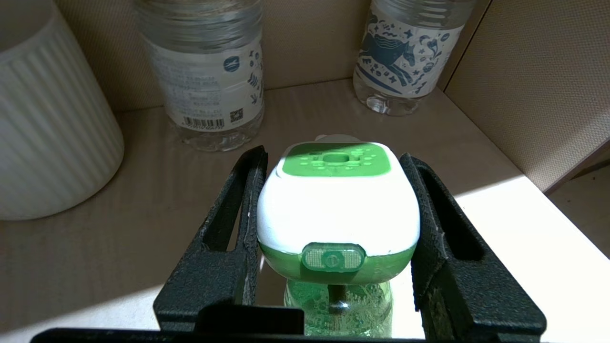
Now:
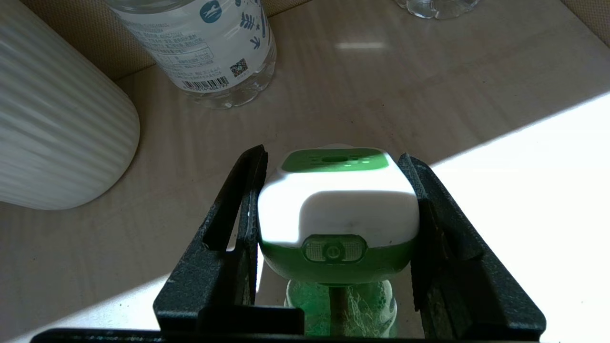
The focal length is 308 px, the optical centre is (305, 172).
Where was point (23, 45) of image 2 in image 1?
[66, 54]
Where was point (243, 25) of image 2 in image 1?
[249, 81]
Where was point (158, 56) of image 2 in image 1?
[174, 91]
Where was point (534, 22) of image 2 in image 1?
[454, 128]
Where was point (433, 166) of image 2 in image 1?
hidden
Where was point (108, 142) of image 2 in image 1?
[96, 157]
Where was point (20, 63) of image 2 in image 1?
[59, 65]
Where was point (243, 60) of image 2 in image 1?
[241, 109]
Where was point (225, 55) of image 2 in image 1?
[230, 101]
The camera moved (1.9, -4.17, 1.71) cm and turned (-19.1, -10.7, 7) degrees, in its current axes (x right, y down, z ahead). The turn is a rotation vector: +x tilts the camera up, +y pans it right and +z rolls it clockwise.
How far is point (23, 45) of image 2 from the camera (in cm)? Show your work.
Same point in image 1: (66, 54)
Lens distortion: small
Without the rotation = (66, 54) rotated by (19.1, 10.7, -7) degrees = (97, -28)
Disparity in x = 97 - 23 = 74 px
Pixels from centre = 97 - 305 = -208 px
Depth = (focal length × move right - pixels from centre × move ahead) / disparity = (308 × 1.9 - (-208) × 1.71) / 74 = (585.2 - (-355.68)) / 74 = 940.88 / 74 = 12.7 cm
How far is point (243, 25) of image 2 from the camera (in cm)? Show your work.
Same point in image 1: (249, 81)
Lens distortion: small
Without the rotation = (249, 81) rotated by (19.1, 10.7, -7) degrees = (284, -39)
Disparity in y = -39 - 25 = -64 px
Pixels from centre = -39 - 172 = -211 px
Depth = (focal length × move down - pixels from centre × move ahead) / disparity = (308 × (-4.17) - (-211) × 1.71) / (-64) = (-1284.36 - (-360.81)) / (-64) = -923.55 / (-64) = 14.4 cm
